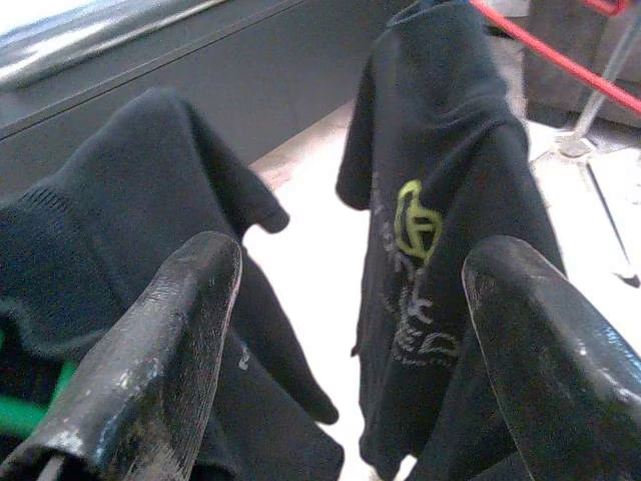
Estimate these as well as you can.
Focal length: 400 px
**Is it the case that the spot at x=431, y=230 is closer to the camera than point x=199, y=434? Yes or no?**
no

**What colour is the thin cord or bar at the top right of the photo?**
Red

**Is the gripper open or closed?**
The gripper is open, with a wide gap between its two fingers.

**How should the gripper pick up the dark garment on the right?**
Pinch a fold of the fabric gently and lift slowly.

